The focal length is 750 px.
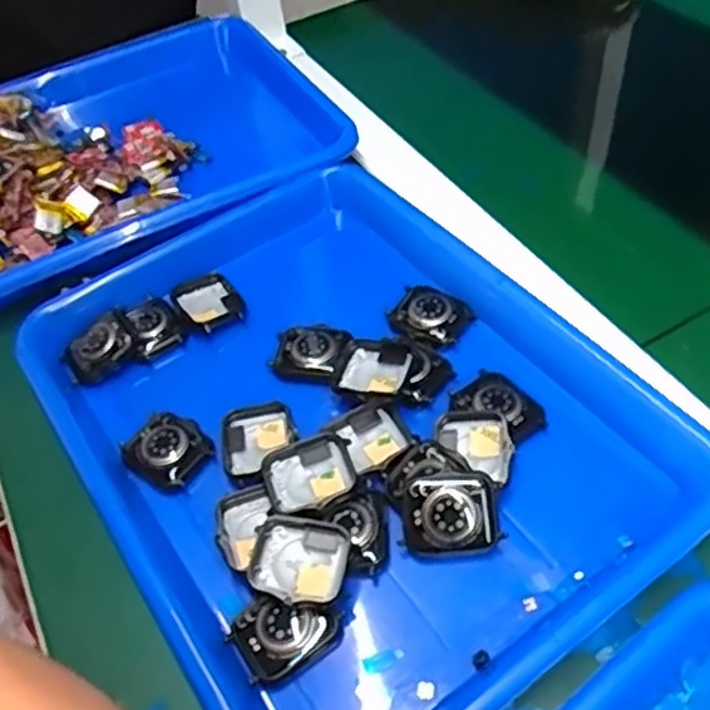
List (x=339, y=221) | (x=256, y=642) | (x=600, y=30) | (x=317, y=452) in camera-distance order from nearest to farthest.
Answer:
(x=256, y=642), (x=317, y=452), (x=339, y=221), (x=600, y=30)

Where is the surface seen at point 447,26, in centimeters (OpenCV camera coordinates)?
(10.2, -36.2, 82.5)

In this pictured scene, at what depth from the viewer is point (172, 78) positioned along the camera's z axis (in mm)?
655

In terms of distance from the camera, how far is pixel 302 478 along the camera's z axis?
1.222 ft

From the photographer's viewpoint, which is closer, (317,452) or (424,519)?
(424,519)

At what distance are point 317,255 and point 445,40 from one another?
1.390 feet

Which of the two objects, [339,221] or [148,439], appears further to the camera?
[339,221]

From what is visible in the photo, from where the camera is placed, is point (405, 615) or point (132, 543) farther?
point (132, 543)

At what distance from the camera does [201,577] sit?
352mm

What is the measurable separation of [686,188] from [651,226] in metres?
0.077

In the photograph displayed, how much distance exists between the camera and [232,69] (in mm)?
676

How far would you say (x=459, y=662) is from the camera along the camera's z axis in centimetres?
31.8

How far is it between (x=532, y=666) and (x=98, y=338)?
0.978 feet

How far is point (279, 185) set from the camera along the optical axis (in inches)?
19.88

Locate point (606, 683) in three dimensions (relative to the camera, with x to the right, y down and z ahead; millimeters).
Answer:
(96, 125, 286)

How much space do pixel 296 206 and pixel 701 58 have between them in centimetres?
83.4

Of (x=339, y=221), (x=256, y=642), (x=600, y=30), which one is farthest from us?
(x=600, y=30)

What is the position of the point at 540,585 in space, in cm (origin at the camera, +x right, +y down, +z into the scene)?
(8.3, 10.3, 33.6)

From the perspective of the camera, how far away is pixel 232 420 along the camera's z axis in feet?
1.317

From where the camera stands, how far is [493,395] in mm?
389

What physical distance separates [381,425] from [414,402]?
0.025 meters

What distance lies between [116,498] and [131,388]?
0.085 m

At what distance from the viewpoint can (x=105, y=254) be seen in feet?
1.585
